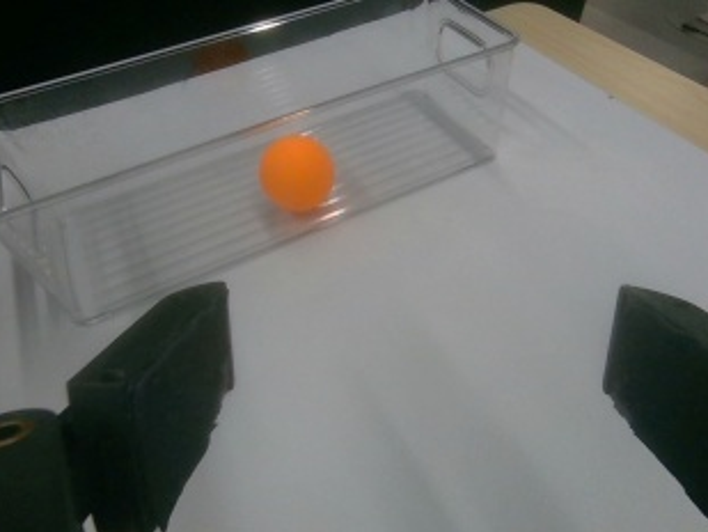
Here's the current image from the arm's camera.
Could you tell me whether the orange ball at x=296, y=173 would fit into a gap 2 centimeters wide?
No.
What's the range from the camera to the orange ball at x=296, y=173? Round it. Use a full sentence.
Measured from the camera, the orange ball at x=296, y=173 is 10 inches away.
